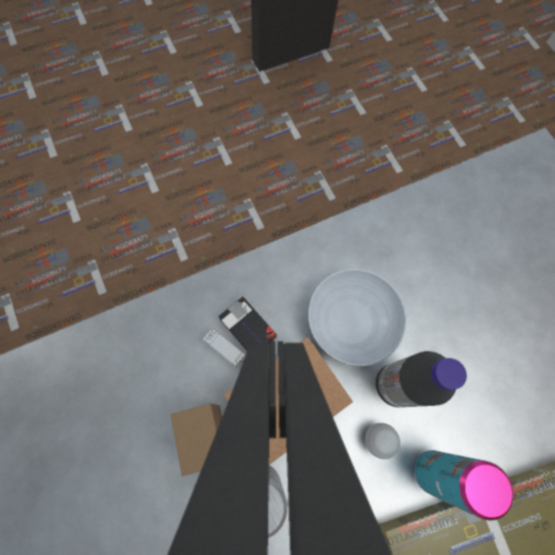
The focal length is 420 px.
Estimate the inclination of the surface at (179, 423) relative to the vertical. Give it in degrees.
approximately 90 deg
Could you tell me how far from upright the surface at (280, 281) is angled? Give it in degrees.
approximately 90 deg
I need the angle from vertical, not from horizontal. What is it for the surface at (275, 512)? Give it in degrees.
approximately 90 deg
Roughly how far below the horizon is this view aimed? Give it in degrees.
approximately 72 deg
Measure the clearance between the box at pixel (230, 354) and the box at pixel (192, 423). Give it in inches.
approximately 2 inches
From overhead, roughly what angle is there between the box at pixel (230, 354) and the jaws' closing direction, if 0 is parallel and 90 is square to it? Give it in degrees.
approximately 39 deg
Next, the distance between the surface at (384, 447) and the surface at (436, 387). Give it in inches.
approximately 5 inches
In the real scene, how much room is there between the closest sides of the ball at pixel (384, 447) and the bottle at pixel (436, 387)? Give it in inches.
approximately 1 inch
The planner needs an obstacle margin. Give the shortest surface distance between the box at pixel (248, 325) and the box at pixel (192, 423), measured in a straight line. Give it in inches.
approximately 3 inches
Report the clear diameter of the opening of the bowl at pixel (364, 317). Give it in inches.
approximately 5 inches
